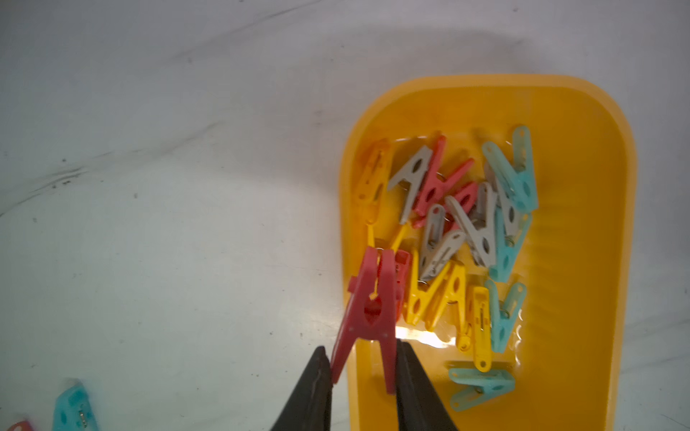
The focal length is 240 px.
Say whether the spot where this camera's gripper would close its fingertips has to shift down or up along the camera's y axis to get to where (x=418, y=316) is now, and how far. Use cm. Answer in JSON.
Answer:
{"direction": "down", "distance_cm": 2.3}

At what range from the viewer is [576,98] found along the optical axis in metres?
0.135

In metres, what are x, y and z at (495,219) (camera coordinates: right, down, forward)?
(0.110, 0.003, 0.188)

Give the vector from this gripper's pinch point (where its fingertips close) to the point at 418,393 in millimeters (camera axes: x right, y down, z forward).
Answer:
(18, -4, -28)

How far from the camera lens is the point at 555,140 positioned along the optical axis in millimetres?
170

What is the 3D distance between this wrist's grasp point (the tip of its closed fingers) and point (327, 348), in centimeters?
11.8

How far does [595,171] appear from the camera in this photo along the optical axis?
6.15 inches

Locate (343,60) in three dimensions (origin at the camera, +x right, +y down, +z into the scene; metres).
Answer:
(-0.007, -0.104, 0.173)

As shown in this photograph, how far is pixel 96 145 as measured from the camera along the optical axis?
0.169 m

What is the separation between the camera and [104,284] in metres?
0.182

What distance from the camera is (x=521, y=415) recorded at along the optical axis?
193mm

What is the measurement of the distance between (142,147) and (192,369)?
16.4 centimetres

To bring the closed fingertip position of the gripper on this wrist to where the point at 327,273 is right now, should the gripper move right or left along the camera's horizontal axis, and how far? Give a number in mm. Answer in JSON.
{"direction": "left", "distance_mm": 21}

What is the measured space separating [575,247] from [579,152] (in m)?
0.062

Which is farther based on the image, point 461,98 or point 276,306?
point 276,306

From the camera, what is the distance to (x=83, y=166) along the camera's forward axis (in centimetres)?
17.0

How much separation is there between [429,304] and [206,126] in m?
0.209

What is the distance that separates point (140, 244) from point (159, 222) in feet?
0.069

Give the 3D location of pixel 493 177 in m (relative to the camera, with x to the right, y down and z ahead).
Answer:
(0.109, -0.028, 0.188)

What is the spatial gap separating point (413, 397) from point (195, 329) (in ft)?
0.631

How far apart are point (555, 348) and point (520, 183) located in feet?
0.395

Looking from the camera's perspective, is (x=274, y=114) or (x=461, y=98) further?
(x=274, y=114)

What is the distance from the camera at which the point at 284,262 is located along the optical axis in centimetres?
18.8

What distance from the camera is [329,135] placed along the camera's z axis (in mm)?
179
